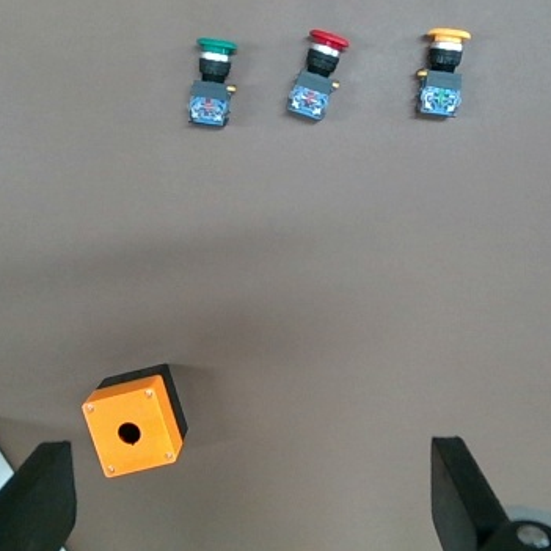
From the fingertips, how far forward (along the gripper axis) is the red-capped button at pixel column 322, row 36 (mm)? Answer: ~404 mm
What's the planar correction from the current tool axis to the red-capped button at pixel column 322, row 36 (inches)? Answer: right: 1.6 in, then up: 7.3 in
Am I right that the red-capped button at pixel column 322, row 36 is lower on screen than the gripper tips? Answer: no
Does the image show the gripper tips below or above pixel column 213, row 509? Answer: above
